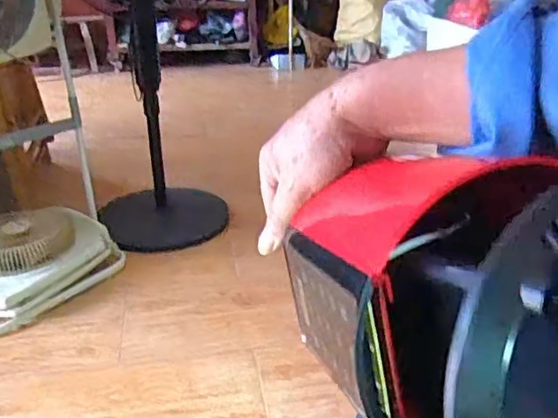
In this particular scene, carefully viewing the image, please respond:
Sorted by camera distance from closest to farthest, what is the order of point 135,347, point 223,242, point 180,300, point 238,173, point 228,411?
point 228,411, point 135,347, point 180,300, point 223,242, point 238,173

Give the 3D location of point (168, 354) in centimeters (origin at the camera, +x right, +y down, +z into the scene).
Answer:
(-25.6, 33.6, 132.8)

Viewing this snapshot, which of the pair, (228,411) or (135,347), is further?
(135,347)

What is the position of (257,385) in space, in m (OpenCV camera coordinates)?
(-0.046, 0.376, 1.224)

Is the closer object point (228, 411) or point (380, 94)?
point (380, 94)

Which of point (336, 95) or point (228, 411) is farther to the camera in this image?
point (228, 411)

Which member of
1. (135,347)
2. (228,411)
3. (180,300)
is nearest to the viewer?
(228,411)

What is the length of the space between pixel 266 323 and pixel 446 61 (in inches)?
43.49

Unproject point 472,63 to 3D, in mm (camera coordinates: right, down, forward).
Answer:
(125, -93, 372)

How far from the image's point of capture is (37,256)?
1.468m

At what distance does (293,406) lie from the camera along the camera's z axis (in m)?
1.172

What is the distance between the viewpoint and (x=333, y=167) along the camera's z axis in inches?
17.04

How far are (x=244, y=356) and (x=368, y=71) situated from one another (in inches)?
39.88

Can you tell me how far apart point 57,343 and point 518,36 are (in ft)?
4.158

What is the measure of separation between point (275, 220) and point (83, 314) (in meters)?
1.127

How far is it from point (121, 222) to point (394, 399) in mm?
1564

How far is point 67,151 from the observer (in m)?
2.389

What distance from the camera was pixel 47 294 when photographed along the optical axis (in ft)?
4.746

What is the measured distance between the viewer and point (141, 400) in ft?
3.869

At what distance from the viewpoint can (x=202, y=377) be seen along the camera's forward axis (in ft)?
4.108

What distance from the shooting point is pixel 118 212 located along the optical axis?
5.924ft

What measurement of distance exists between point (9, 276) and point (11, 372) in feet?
0.879

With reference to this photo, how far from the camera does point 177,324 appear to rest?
4.658ft
